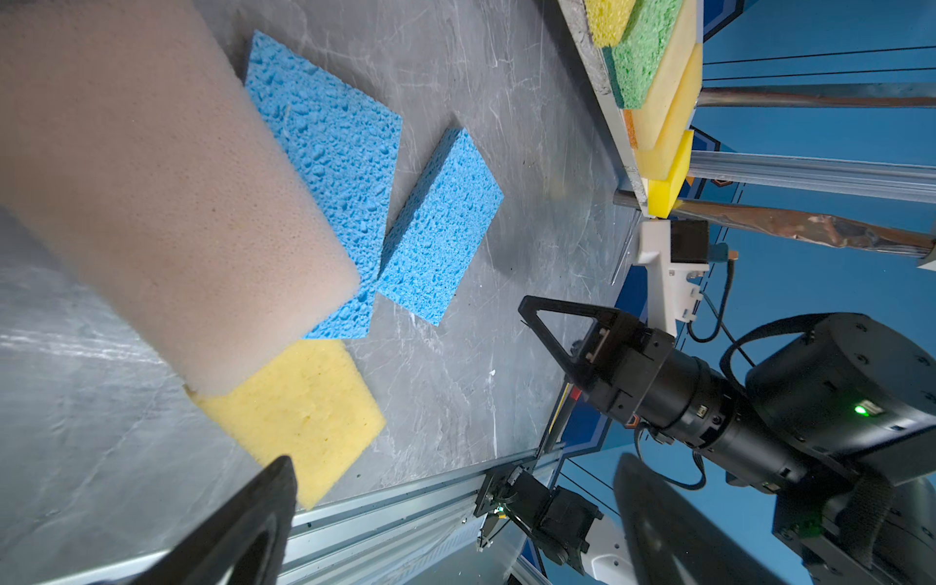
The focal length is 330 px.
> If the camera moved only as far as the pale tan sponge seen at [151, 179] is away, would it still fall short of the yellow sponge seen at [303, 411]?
Yes
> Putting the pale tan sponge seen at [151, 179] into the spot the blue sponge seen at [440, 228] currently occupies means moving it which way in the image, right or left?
Right
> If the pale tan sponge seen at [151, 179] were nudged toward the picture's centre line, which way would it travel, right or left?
Right
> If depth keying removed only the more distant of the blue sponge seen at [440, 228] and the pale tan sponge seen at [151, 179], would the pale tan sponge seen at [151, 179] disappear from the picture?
No
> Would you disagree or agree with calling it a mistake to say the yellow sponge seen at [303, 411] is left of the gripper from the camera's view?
Disagree
